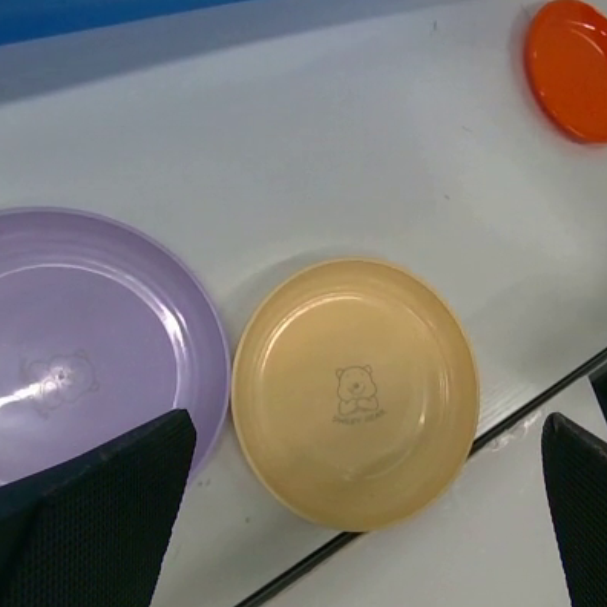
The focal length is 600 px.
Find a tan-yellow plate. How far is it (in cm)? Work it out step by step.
Pixel: (354, 385)
Endpoints: (354, 259), (354, 529)
Size in the image = 529 - 259 = 270 px
Physical size: about 20.1 cm
Distance = focal length * physical size / size in the image = 600 * 20.1 / 270 = 44.7 cm
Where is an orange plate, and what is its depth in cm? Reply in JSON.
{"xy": [580, 66], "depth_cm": 61.2}
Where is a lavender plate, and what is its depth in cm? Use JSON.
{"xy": [52, 327], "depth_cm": 36.8}
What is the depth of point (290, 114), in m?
0.462
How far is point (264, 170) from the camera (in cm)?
44.7
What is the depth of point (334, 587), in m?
0.433
